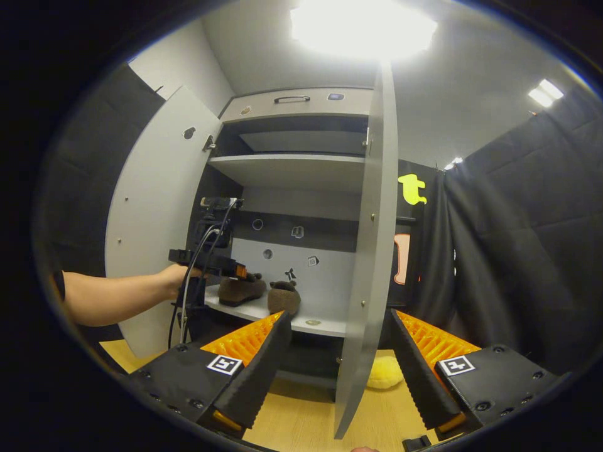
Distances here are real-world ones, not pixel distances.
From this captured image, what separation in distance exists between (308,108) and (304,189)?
0.352 meters

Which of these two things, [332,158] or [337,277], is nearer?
[332,158]

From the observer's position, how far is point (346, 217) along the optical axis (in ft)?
2.416

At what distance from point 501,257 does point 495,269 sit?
0.070 metres

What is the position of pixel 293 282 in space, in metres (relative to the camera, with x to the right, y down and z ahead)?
(-0.037, 0.235, 0.715)

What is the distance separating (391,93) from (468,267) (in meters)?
1.088

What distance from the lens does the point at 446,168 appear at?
3.926ft

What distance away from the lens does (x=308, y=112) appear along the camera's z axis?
0.566 metres

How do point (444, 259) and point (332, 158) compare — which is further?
point (444, 259)

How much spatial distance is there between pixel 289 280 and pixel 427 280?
789mm

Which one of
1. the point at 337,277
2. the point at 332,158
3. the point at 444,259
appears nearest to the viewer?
the point at 332,158

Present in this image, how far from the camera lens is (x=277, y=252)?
0.759 metres

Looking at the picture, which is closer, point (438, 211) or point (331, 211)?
point (331, 211)

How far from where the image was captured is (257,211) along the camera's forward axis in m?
0.819

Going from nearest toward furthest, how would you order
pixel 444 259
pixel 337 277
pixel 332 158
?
pixel 332 158, pixel 337 277, pixel 444 259

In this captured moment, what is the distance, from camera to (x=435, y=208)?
1116 millimetres

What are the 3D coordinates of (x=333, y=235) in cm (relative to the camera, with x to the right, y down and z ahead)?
(11.6, 3.8, 73.2)

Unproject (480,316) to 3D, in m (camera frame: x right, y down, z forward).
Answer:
(0.823, 0.505, 0.577)

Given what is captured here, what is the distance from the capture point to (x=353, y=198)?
2.447 ft

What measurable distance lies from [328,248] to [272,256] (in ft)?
0.719

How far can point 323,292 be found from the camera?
68.6 centimetres

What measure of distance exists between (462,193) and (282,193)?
3.599 ft

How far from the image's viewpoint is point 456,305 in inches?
31.71
